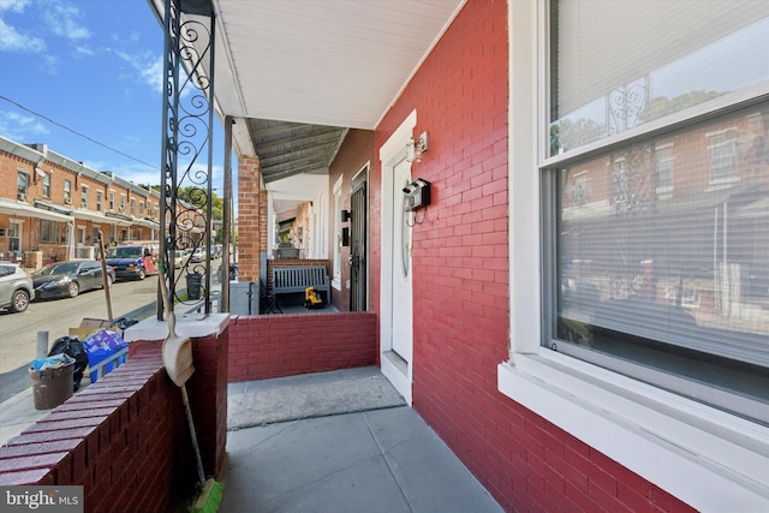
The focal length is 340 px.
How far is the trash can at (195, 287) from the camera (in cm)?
243.9
